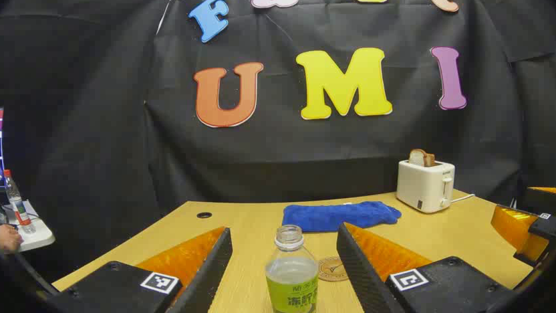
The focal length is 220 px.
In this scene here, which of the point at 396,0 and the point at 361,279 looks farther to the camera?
the point at 396,0

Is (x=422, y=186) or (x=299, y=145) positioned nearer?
(x=422, y=186)

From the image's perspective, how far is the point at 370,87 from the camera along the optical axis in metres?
0.656

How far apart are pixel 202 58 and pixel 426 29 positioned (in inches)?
38.57

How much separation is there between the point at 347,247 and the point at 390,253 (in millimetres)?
32

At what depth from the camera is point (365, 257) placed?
10.0cm

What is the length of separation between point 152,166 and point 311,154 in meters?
0.663

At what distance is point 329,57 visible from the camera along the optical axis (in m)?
0.663

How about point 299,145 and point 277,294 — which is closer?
point 277,294

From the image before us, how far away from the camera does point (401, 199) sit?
2.031 ft

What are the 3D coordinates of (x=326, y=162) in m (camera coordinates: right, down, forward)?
(0.165, 0.026, 0.707)

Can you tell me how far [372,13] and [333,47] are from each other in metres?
0.283

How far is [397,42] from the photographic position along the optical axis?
616 mm

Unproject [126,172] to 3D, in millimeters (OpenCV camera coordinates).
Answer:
(-608, 89, 692)

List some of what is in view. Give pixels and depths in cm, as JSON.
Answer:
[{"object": "round brown coaster", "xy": [332, 268], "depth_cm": 34.5}, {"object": "blue folded cloth", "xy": [339, 215], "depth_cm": 55.2}, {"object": "white toaster", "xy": [424, 184], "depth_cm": 49.9}]

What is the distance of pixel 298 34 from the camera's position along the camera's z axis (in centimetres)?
67.4

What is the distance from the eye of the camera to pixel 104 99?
1.964 feet

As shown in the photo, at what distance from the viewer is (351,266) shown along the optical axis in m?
0.110
